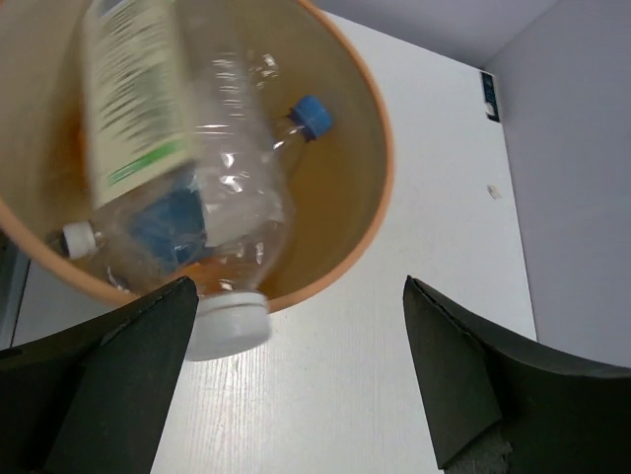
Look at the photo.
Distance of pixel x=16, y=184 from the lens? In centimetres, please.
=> 22.2
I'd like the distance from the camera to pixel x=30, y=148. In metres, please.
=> 0.244
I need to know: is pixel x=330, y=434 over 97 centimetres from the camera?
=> No.
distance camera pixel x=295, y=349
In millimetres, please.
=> 458
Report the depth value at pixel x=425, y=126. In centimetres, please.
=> 65.3
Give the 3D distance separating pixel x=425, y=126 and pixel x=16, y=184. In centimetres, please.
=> 58.4
